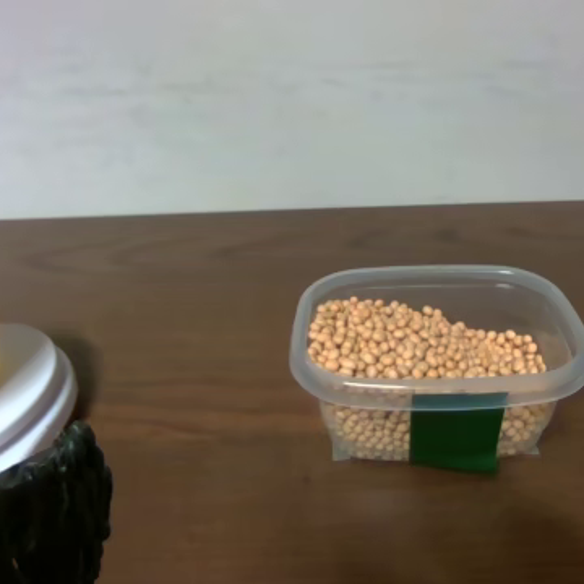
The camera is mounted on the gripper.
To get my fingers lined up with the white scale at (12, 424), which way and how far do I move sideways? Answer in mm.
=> 189 left
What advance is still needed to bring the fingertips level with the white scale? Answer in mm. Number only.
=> 154
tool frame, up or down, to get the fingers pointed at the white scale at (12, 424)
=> down
